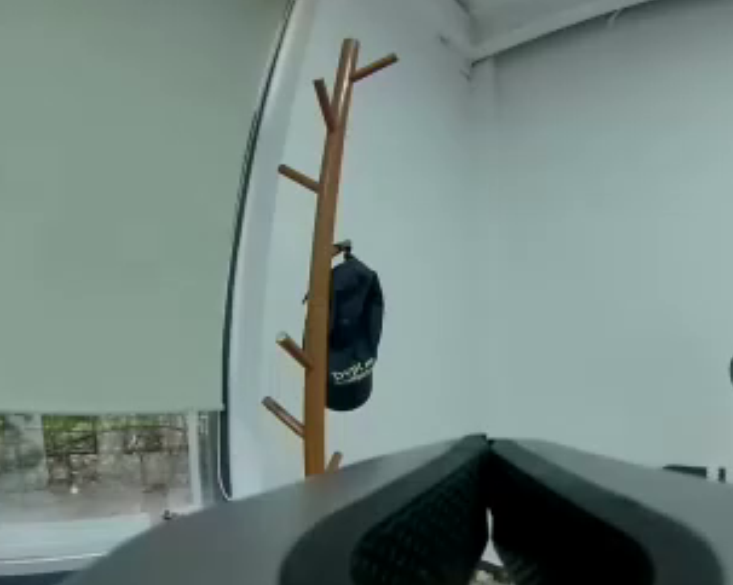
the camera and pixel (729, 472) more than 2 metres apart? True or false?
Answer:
False
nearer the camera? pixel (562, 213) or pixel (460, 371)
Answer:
Pixel (562, 213)
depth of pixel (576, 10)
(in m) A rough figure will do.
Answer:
1.3 metres
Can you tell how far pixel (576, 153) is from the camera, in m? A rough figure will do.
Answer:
1.4 metres
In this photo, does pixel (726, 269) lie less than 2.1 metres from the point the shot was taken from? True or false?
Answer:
True
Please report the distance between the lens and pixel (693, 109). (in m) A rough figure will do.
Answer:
1.0 metres
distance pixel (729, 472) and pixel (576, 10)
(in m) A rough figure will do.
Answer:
2.2 metres
